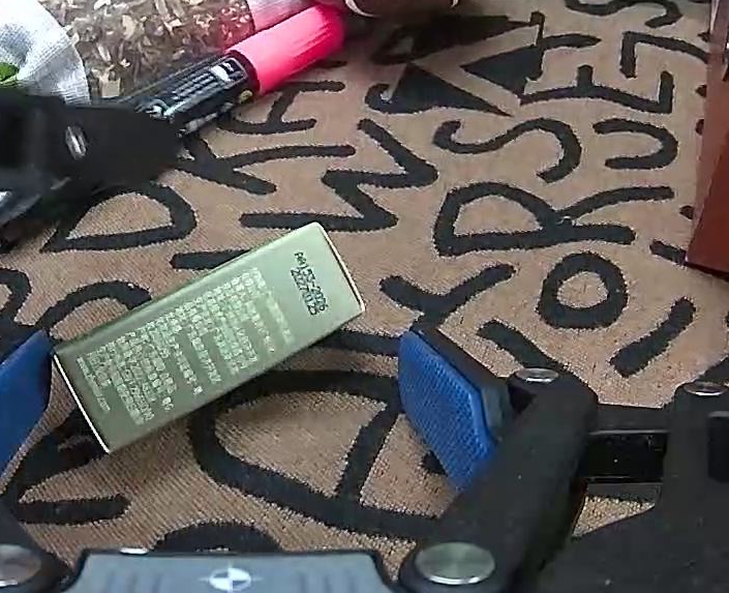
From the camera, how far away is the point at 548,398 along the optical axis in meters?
0.098

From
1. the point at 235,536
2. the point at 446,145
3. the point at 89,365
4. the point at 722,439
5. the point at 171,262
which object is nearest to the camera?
the point at 722,439

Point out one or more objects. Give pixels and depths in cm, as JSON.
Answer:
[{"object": "marker", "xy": [239, 73], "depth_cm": 23.5}, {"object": "gold-green rectangular box", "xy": [208, 332], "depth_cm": 13.2}]

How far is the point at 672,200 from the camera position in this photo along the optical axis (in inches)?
8.14

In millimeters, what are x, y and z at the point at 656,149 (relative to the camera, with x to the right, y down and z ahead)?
(90, -41, 221)

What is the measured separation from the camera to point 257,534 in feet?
0.481

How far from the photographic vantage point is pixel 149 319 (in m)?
0.129

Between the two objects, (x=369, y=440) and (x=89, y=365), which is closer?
(x=89, y=365)

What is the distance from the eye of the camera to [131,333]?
12.7cm

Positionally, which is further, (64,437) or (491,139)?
(491,139)

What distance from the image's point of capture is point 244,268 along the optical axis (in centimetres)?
13.5

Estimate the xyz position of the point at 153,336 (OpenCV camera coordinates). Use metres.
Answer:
(-0.035, 0.007, 0.128)

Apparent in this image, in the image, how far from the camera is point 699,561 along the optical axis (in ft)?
0.203

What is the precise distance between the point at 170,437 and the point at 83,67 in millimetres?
123

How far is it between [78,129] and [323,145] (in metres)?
0.106

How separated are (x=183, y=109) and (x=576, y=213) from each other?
120 mm

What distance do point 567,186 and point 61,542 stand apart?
0.157 meters

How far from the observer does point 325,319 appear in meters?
0.139
